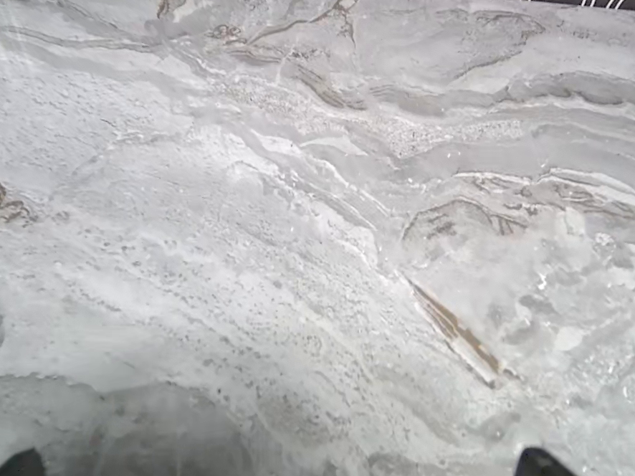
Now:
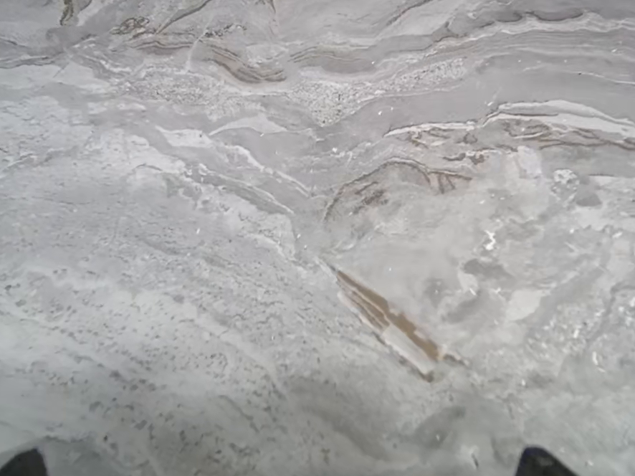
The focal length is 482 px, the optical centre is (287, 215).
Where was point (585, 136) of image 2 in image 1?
[622, 208]
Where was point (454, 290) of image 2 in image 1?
[511, 318]
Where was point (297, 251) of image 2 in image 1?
[379, 262]
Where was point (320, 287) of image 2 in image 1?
[400, 295]
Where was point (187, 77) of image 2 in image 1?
[277, 90]
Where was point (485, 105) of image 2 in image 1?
[539, 165]
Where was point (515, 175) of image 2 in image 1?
[563, 231]
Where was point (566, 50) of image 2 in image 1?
[608, 131]
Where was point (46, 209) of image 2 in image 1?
[155, 185]
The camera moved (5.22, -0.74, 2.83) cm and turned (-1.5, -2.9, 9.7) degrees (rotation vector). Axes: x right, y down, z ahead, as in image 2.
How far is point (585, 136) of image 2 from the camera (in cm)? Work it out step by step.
Same point in image 1: (622, 208)
Lens distortion: small
Corrected for the turn = (622, 208) rotated by (1.5, 2.9, -9.7) degrees = (653, 134)
Parallax in x = 653 - 585 = 68 px
Pixels from centre = 653 - 287 = 366 px
Depth = (focal length * move right - pixels from centre * move ahead) / parallax = (482 * 5.22 - 366 * 2.83) / 68 = (2516.04 - 1035.78) / 68 = 1480.26 / 68 = 21.8 cm
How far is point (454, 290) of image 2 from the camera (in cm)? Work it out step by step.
Same point in image 1: (511, 318)
Lens distortion: small
Corrected for the turn = (511, 318) rotated by (1.5, 2.9, -9.7) degrees = (554, 265)
Parallax in x = 554 - 454 = 100 px
Pixels from centre = 554 - 287 = 267 px
Depth = (focal length * move right - pixels from centre * move ahead) / parallax = (482 * 5.22 - 267 * 2.83) / 100 = (2516.04 - 755.61) / 100 = 1760.43 / 100 = 17.6 cm
